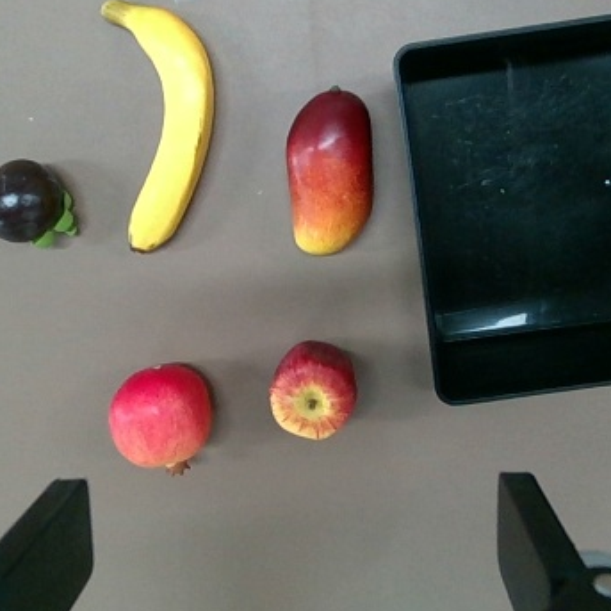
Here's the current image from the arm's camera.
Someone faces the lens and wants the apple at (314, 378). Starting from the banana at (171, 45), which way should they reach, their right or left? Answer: Left
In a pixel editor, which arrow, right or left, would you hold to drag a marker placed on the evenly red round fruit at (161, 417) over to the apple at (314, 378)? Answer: Right
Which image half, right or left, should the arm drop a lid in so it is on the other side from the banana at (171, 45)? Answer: Right
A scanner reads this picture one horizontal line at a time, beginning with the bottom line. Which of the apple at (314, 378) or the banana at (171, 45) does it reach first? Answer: The apple
